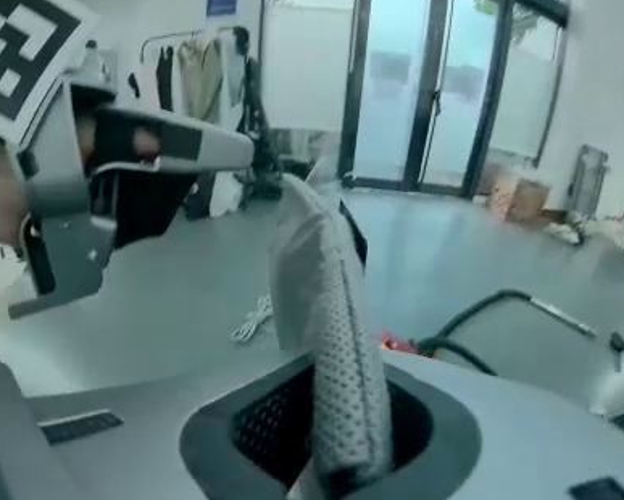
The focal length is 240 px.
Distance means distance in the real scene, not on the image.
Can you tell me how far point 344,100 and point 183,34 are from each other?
165.1cm

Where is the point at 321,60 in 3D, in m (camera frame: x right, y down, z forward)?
(0.058, -1.851, 1.999)

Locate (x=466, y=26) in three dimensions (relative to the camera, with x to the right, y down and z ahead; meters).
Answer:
(1.518, -2.238, 1.583)

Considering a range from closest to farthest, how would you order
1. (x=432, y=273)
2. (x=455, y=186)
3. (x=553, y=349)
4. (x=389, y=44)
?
(x=553, y=349) → (x=432, y=273) → (x=389, y=44) → (x=455, y=186)

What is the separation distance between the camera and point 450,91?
199.9cm

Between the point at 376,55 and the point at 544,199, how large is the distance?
8.218 ft

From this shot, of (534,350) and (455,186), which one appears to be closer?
(534,350)

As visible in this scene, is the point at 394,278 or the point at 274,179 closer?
the point at 394,278

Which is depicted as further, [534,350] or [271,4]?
[271,4]

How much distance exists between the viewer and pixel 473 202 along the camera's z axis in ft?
8.537

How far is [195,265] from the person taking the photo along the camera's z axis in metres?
1.484

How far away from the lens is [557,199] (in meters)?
2.240

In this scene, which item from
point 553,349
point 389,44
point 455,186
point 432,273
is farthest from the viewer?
point 455,186

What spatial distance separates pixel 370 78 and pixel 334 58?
406mm

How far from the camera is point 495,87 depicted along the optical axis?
1846 mm

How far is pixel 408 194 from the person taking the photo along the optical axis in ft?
8.761

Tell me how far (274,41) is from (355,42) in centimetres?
79.7

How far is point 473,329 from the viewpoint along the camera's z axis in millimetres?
1079

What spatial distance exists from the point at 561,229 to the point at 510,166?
3.104 feet

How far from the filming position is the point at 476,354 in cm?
96.2

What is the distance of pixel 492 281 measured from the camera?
1.394 metres

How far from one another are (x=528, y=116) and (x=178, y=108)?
371.3 cm

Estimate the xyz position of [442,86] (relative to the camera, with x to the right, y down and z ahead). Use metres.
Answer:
(1.328, -1.684, 1.984)
